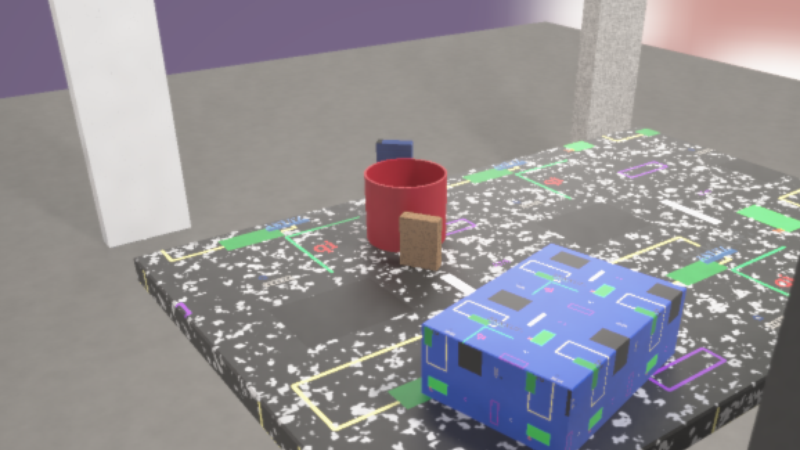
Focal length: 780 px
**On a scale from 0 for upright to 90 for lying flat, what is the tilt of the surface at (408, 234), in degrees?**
0 deg

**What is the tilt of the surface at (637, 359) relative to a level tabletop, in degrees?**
90 deg

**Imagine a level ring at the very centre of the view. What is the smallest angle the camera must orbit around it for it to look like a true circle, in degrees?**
66 deg

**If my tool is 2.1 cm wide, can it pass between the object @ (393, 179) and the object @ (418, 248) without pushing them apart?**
no

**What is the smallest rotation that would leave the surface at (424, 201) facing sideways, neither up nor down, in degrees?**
0 deg

